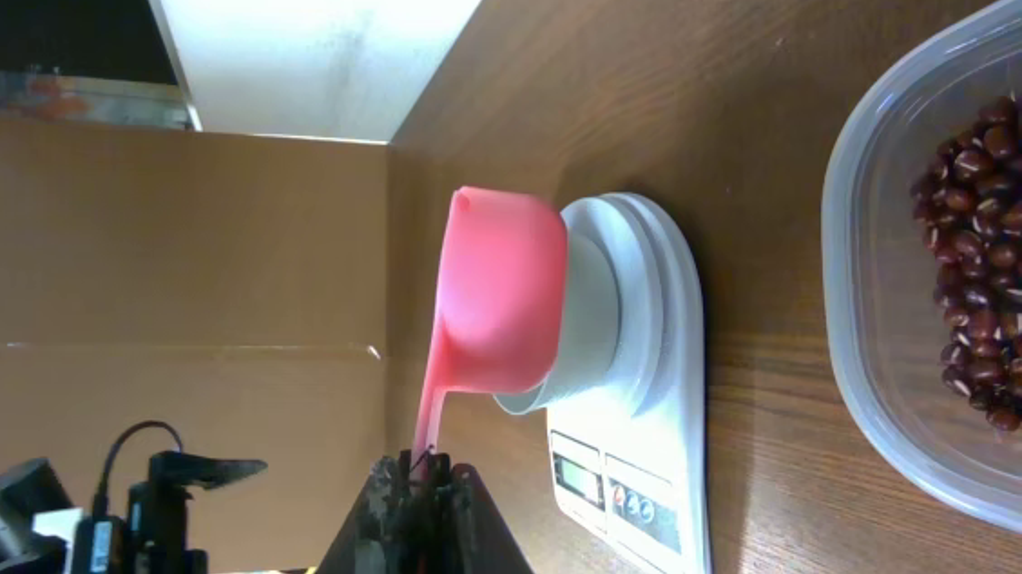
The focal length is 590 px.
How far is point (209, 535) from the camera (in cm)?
104.1
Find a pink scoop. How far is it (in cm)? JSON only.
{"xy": [511, 306], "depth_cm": 11.1}
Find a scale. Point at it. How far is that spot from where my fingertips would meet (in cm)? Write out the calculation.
Where the fingertips would meet: pixel (436, 492), depth: about 9.5 cm
Scale: pixel (626, 430), depth: about 34.6 cm
Ahead = object depth - fingertip depth = 34.6 - 9.5 = 25.1 cm
Right of the fingertips: about 11.1 cm
Down from the fingertips: about 5.6 cm
Straight-line distance = sqrt(ahead^2 + right^2 + down^2) = sqrt(25.1^2 + 11.1^2 + 5.6^2) = 28.0 cm
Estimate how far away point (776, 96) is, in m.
0.28
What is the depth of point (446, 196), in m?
0.79
